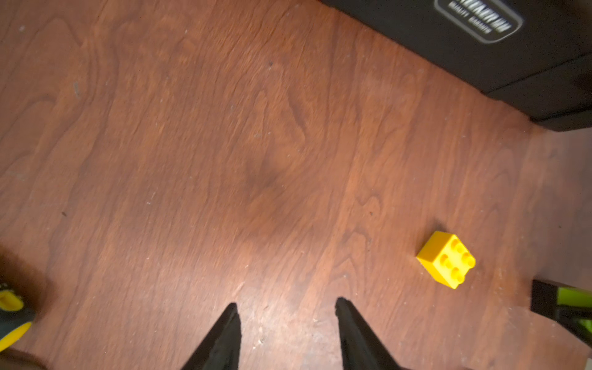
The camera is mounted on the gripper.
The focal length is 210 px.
Say the depth of the point at (296, 252). Report lengths in cm.
Answer:
around 16.9 centimeters
Okay, how far behind the point at (104, 347) does the point at (418, 292) sit? Report lengths in cm.
Answer:
around 4.9 centimeters
So which is further, the point at (509, 217) or the point at (269, 257)?
Answer:
the point at (509, 217)
I want to know how far the point at (240, 287) is from the camera. Report lengths in cm.
Answer:
around 16.0 centimeters
Next, the distance between the point at (418, 292) and the point at (211, 76). Report lengths in cm.
Answer:
around 24.9 centimeters
how far is it the point at (240, 287) to the point at (104, 347)
Report lengths in cm.
Answer:
around 9.7 centimeters
